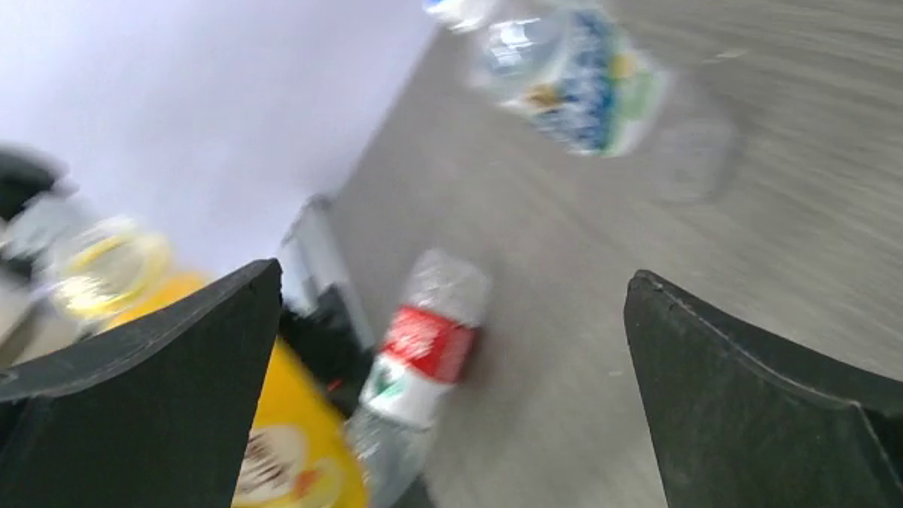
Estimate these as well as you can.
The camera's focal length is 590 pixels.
Q1. If the image were rotated a full 360 degrees, which side would the yellow bottle at pixel [115, 273] be on, left or right?
A1. left

Q2. To slide the red label at pixel [430, 341] away from the yellow bottle at pixel [115, 273], which way do I push it, left or right, from the camera's view?
A2. right

Q3. If someone wrongly assumed the red label at pixel [430, 341] and the yellow bottle at pixel [115, 273] were equally far from the camera, would they overestimate or underestimate how big the yellow bottle at pixel [115, 273] is compared with the red label at pixel [430, 341]?
A3. overestimate

Q4. Is `depth(the yellow bottle at pixel [115, 273]) - depth(the red label at pixel [430, 341])` negative or positive?
A4. negative

